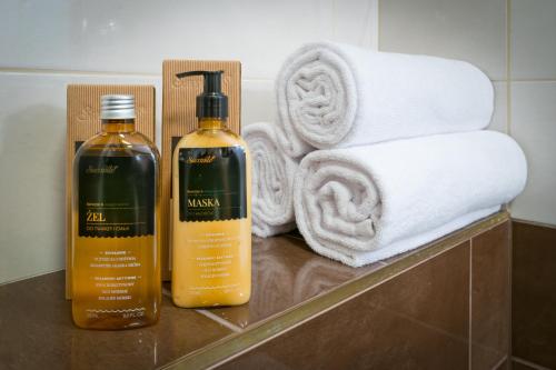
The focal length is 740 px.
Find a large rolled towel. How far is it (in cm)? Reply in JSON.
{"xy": [403, 191], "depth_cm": 68.0}
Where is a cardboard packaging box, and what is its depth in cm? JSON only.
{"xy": [187, 122], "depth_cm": 63.8}
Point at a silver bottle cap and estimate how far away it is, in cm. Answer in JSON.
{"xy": [117, 107], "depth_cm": 55.6}
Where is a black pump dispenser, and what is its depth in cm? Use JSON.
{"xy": [210, 95], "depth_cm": 59.2}
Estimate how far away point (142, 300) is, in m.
0.558
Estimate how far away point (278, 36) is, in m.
0.882
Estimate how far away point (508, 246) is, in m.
0.910
